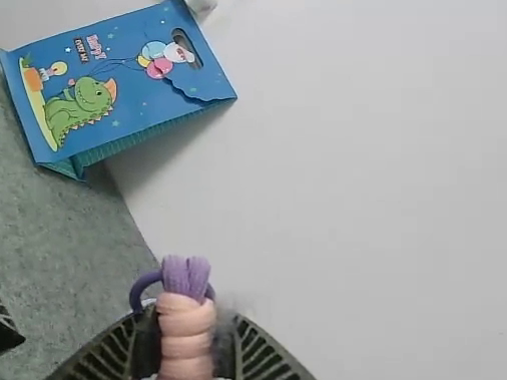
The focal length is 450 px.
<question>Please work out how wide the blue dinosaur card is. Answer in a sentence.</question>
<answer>The true width of the blue dinosaur card is 267 mm.</answer>
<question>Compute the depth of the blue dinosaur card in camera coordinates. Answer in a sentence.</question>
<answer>From the lens, the blue dinosaur card is about 598 mm away.</answer>
